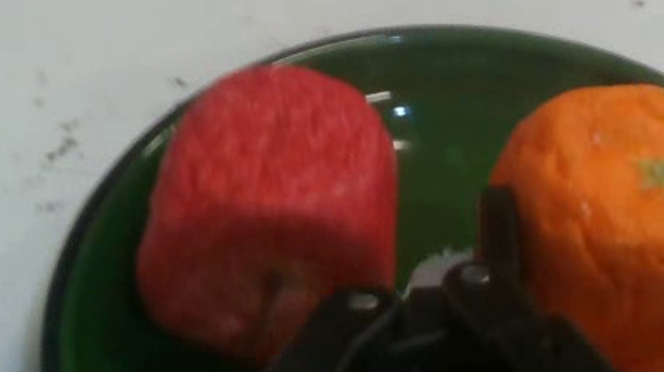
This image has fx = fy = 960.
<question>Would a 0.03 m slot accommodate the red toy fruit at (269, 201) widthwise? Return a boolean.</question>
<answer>False</answer>
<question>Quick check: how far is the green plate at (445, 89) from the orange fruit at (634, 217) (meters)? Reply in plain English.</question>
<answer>0.186 m or so.</answer>
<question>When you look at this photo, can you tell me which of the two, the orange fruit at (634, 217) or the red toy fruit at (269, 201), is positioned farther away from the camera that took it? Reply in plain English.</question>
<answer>The red toy fruit is further.</answer>
